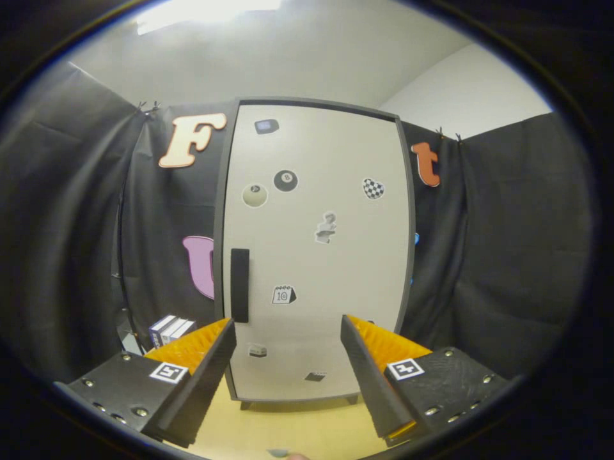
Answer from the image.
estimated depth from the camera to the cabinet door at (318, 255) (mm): 353
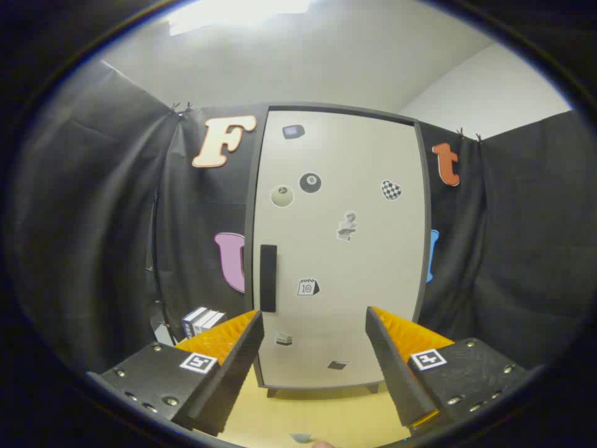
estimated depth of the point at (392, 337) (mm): 88
